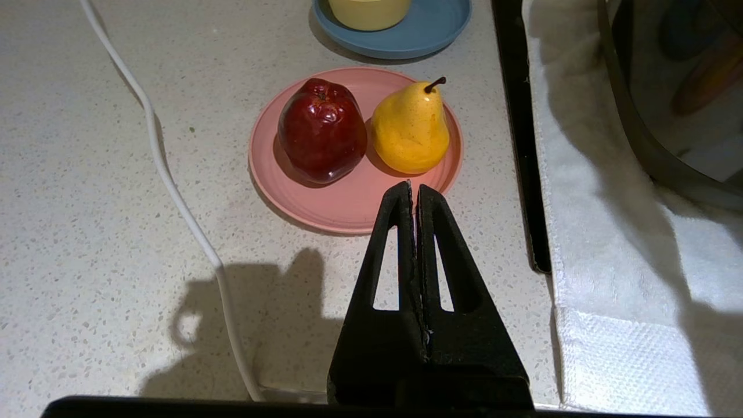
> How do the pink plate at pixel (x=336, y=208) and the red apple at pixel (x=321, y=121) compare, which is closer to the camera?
the red apple
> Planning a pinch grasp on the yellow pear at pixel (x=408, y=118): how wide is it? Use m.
0.062 meters
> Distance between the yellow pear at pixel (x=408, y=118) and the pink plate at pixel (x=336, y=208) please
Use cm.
10.2 centimeters
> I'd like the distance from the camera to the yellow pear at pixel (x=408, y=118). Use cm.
30.3 centimeters
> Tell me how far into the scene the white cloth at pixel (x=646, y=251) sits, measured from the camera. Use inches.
12.5 inches
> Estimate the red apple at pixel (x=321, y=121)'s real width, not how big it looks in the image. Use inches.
2.7 inches
